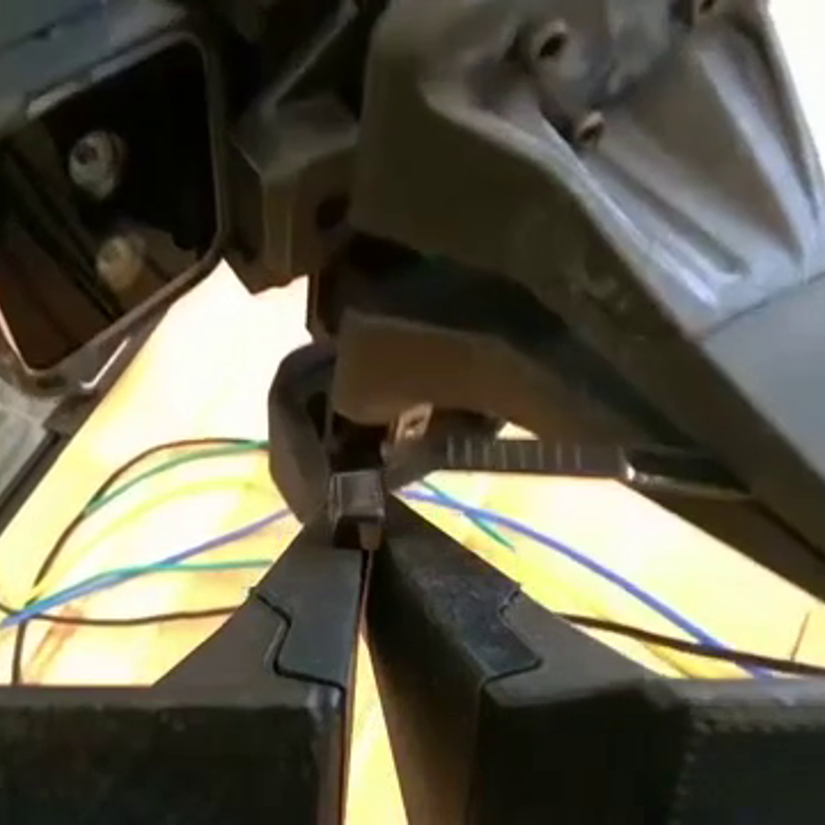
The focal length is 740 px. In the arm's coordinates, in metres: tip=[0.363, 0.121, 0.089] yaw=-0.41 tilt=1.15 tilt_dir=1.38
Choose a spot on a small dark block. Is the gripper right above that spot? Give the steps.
Small dark block: pixel (354, 491)
Spot straight below the gripper: (558, 756)
Error right in the picture ≈ -0.001 m
Error up in the picture ≈ -0.001 m
Picture right, in the arm's axes = (cos(yaw), sin(yaw)) = (cos(-0.41), sin(-0.41)) = (0.917, -0.399)
Picture up, in the arm's axes = (-sin(yaw), cos(yaw)) = (0.399, 0.917)
Move = error right × picture right + error up × picture up = -0.001 × (0.917, -0.399) + (-0.001) × (0.399, 0.917) = (-0.001, -0.001) m
Target = tip + move = (0.363, 0.121) + (-0.001, -0.001) = (0.362, 0.120) m
Length of the move = √((-0.001)² + (-0.001)²) = 0.001 m
Lined up (within 0.02 m)? 0.001 < 0.02, so yes
